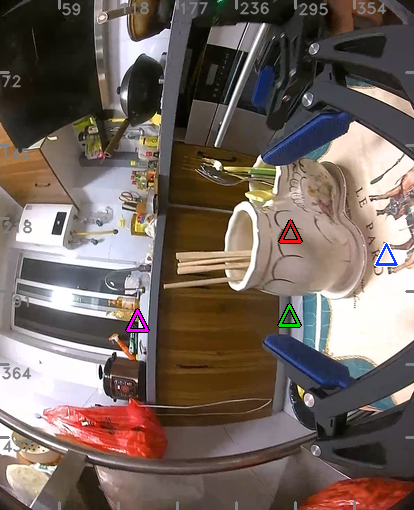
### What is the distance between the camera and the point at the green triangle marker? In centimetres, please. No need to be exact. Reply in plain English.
From the viewpoint of this photo, the point at the green triangle marker is 111 centimeters away.

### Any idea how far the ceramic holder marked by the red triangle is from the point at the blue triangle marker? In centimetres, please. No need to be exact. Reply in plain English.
The ceramic holder marked by the red triangle and the point at the blue triangle marker sit about 12 centimeters from each other.

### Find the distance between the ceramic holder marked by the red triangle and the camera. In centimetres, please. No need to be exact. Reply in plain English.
The ceramic holder marked by the red triangle is at a depth of 17 centimeters.

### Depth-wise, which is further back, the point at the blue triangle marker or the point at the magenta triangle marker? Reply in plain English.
Of the point at the blue triangle marker and the point at the magenta triangle marker, the one with the larger depth is the point at the magenta triangle marker.

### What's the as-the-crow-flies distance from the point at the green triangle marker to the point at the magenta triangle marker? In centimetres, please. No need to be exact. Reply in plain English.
The straight-line distance between the point at the green triangle marker and the point at the magenta triangle marker is 109 centimeters.

